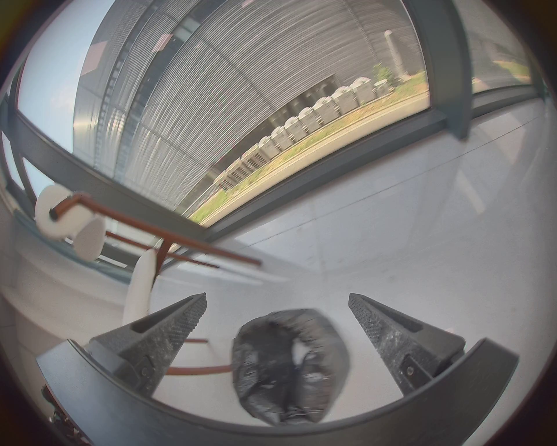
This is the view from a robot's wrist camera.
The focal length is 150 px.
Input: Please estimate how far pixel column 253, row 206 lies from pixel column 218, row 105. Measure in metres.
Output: I'd say 0.48 metres.
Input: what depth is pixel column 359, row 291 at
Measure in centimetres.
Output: Somewhere near 37 centimetres.
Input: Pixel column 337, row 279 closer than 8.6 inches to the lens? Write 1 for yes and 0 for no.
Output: 0
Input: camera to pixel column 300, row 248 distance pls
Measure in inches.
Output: Its depth is about 22 inches.
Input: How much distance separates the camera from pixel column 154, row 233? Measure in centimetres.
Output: The camera is 33 centimetres from pixel column 154, row 233.
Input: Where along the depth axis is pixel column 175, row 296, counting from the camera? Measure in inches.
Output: It's about 43 inches away.
